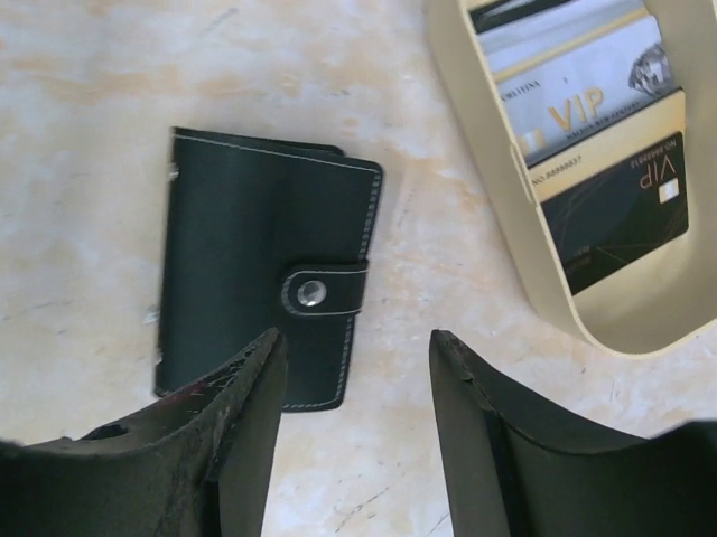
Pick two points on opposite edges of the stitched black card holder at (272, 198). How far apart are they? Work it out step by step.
Physical span ≈ 7.8 cm
Opposite edges: (165, 261), (364, 284)
Span in the image = √((364 - 165)² + (284 - 261)²) = 200 px
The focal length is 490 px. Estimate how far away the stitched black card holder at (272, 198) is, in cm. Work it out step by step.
Depth = focal length · physical span / span in the image = 490 · 7.8 / 200 = 19.1 cm
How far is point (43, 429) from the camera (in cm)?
19.6
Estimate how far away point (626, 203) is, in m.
0.221
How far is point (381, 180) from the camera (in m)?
0.200
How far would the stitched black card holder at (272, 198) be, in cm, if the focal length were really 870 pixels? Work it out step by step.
Depth = focal length · physical span / span in the image = 870 · 7.8 / 200 = 33.9 cm
